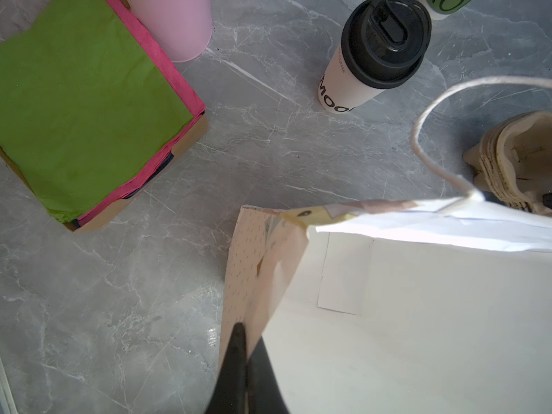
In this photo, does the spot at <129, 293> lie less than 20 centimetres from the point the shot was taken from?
no
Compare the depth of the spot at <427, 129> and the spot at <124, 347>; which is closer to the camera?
the spot at <124, 347>
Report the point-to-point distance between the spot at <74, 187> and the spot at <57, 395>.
approximately 27.0 centimetres
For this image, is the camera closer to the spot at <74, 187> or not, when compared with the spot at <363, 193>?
yes
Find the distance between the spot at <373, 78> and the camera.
approximately 25.7 centimetres
